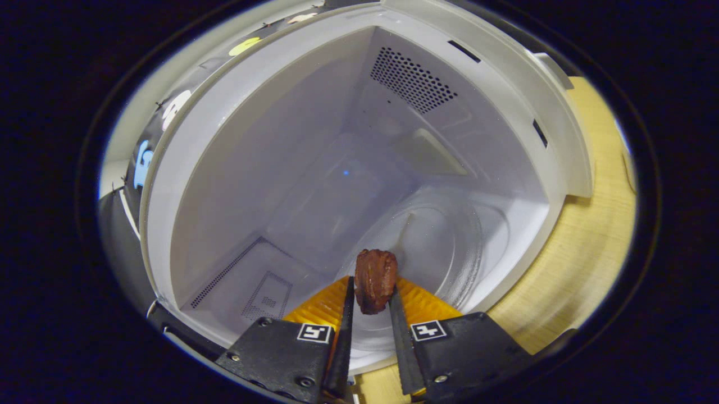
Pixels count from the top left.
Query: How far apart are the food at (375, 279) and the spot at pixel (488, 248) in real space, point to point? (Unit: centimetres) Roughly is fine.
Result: The food at (375, 279) and the spot at pixel (488, 248) are 10 centimetres apart.
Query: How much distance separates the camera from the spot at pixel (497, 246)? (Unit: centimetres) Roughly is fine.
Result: The estimated depth of the spot at pixel (497, 246) from the camera is 11 centimetres.
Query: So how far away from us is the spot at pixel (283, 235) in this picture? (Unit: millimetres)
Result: The spot at pixel (283, 235) is at a depth of 309 millimetres.
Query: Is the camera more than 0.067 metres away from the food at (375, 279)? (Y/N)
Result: Y
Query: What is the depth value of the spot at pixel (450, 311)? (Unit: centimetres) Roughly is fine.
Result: In camera coordinates, the spot at pixel (450, 311) has a depth of 7 centimetres.
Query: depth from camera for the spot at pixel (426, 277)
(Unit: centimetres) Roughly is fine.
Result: The camera is separated from the spot at pixel (426, 277) by 16 centimetres.
